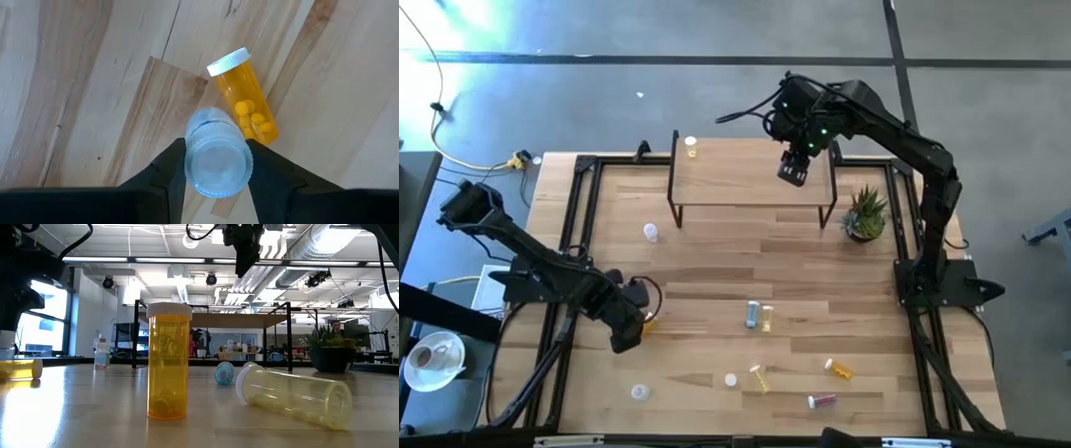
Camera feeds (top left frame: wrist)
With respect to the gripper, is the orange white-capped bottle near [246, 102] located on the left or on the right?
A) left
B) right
B)

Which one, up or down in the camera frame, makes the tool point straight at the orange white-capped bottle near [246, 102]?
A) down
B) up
B)

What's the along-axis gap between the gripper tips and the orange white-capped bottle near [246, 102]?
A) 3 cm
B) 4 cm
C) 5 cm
A)

